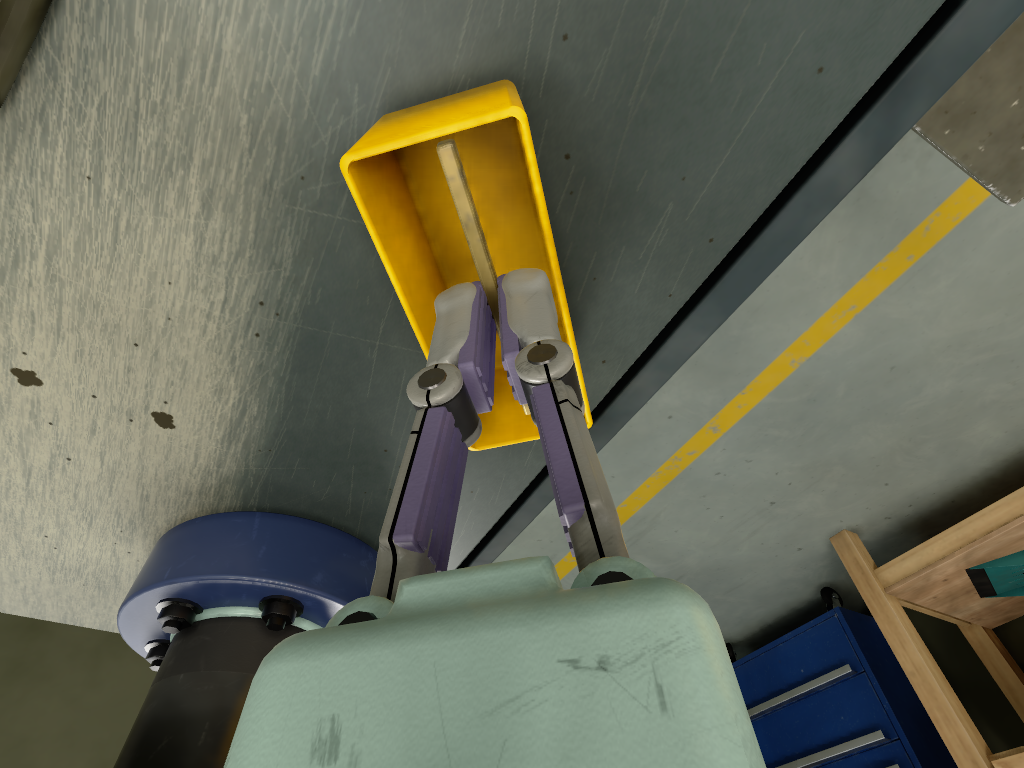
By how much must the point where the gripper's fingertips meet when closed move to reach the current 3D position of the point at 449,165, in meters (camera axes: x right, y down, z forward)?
(-0.010, -0.036, -0.014)

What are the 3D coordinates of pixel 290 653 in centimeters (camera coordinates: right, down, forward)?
(-2.6, 3.1, 6.0)

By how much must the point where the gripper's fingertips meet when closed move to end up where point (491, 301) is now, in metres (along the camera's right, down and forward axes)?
(-0.002, -0.010, 0.008)

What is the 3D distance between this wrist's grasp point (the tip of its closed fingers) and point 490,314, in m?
0.011

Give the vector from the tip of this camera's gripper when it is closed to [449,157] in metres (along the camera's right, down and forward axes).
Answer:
(-0.010, -0.037, -0.015)

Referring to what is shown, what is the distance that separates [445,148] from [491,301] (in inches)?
1.54

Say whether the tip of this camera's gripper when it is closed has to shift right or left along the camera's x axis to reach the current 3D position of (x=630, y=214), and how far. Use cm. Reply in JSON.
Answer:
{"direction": "right", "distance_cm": 5.1}

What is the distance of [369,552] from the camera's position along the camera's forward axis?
350 mm

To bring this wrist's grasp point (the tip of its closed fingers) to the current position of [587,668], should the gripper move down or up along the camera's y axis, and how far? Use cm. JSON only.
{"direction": "down", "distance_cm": 4.0}

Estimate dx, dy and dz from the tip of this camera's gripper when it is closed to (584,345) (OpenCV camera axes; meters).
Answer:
(0.039, -0.007, 0.122)

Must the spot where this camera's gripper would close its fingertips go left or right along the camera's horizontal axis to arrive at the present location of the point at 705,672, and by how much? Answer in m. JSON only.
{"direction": "right", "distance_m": 0.022}

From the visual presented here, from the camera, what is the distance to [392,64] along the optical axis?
17.5 centimetres

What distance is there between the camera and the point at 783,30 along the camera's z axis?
171 millimetres

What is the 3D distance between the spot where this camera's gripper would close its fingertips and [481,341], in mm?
11

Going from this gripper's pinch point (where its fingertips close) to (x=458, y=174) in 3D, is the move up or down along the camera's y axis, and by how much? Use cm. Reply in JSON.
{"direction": "up", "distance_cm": 3.5}

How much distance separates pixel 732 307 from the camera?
238 mm

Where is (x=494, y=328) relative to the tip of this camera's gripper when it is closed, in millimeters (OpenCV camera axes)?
(-1, -3, 10)

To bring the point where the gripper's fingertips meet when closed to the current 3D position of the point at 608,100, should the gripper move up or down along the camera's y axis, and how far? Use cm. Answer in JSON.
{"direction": "up", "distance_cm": 8.8}
